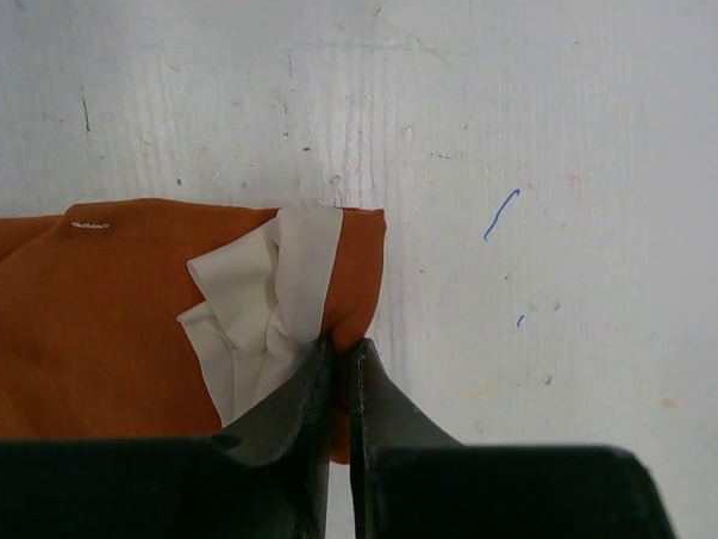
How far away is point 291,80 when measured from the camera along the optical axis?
5.92 inches

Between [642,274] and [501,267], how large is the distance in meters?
0.072

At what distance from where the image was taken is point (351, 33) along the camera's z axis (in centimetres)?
15.4

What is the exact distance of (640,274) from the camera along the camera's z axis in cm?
19.9

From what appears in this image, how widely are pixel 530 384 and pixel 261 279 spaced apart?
121 mm

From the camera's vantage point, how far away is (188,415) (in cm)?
14.2

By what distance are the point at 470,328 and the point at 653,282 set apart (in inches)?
3.62

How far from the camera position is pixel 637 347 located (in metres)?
0.204

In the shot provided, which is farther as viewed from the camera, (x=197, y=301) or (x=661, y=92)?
(x=661, y=92)

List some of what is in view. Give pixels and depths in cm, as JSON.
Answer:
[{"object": "white table", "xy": [555, 122], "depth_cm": 17.8}, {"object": "rust-orange soft cloth underwear", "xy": [91, 324], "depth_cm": 13.3}]

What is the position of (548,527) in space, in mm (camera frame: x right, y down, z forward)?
(12, 17, 30)

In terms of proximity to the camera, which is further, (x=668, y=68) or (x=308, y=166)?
(x=668, y=68)

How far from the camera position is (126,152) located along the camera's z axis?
0.461 feet

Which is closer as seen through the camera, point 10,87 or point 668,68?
point 10,87

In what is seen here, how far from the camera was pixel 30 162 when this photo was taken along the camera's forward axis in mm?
134

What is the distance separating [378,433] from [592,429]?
6.60 inches

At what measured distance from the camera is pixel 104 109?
13.7 centimetres

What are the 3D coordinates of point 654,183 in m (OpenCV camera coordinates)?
(0.128, -0.037, 0.195)
